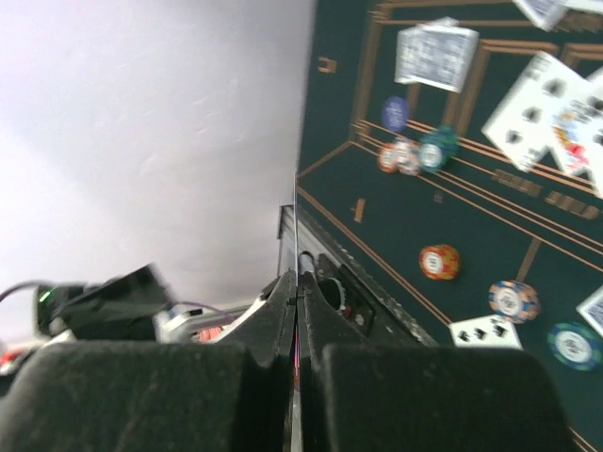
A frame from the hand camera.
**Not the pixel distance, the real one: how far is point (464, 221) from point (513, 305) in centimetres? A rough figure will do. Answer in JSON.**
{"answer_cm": 11}

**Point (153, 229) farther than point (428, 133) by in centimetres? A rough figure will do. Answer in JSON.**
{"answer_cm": 36}

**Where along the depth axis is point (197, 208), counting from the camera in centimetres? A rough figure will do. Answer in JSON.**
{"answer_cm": 84}

